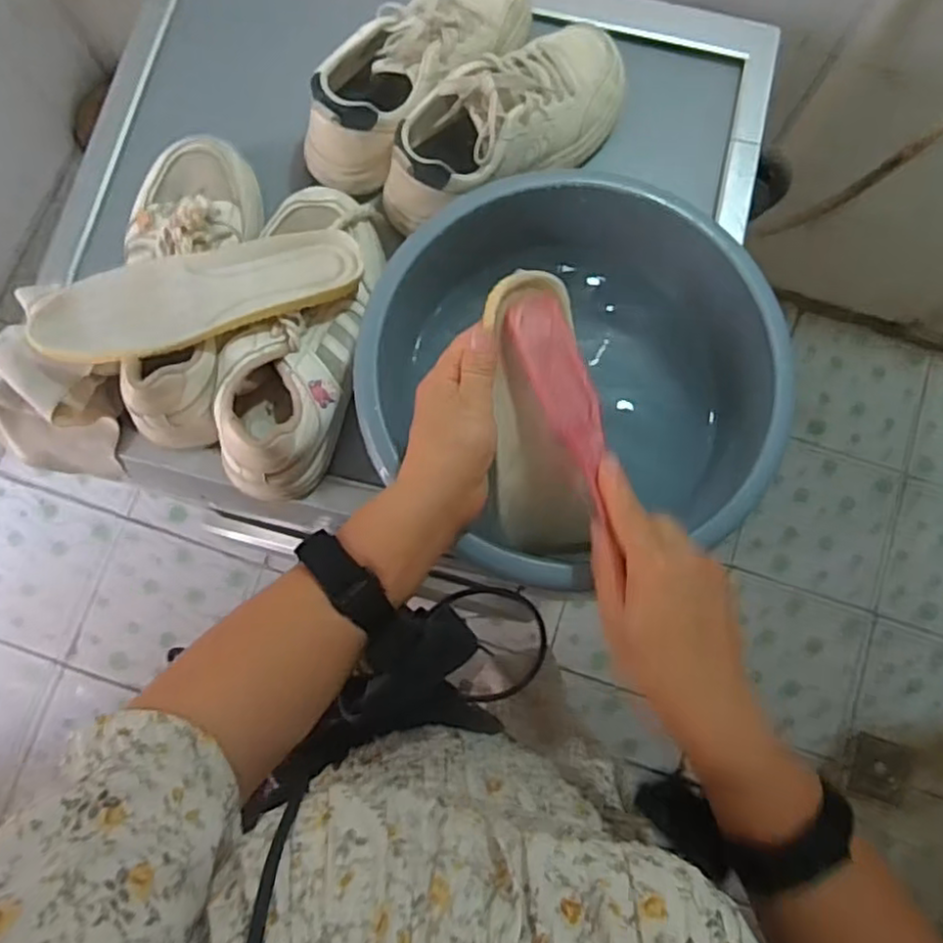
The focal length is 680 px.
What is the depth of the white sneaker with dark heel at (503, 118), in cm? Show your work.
Edges: (383, 185), (626, 85)
True size: about 22.1 cm
Size in the image = sqrt((626 - 383)^2 + (185 - 85)^2) = 263 px
Depth = focal length * true size / size in the image = 680 * 22.1 / 263 = 57.1 cm
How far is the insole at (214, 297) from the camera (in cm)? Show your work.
Edges: (27, 335), (363, 261)
True size: about 25.5 cm
Size in the image = sqrt((363 - 27)^2 + (335 - 261)^2) = 344 px
Depth = focal length * true size / size in the image = 680 * 25.5 / 344 = 50.4 cm
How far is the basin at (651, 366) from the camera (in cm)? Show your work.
Edges: (353, 380), (793, 380)
True size: about 34.0 cm
Size in the image = 793 - 353 = 440 px
Depth = focal length * true size / size in the image = 680 * 34.0 / 440 = 52.5 cm
